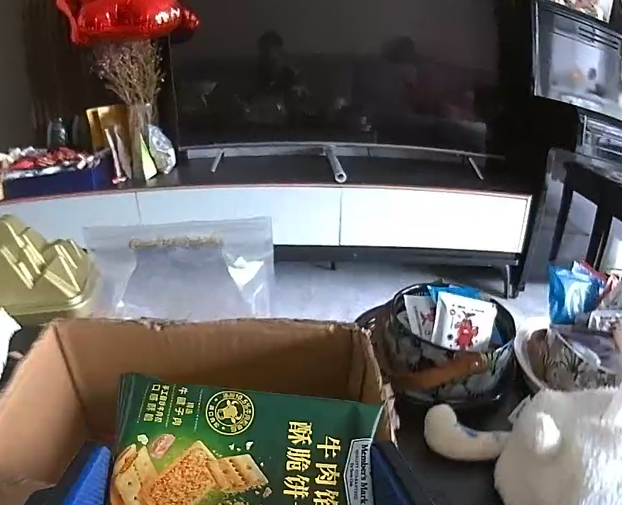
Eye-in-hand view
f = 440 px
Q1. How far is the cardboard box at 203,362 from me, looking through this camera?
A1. 306 mm

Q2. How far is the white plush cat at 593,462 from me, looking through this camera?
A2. 255 mm

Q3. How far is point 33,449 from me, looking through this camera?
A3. 234 mm

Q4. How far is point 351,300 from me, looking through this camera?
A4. 1418 mm

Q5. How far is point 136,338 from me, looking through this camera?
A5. 295 mm

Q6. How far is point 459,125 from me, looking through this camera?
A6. 1562 mm

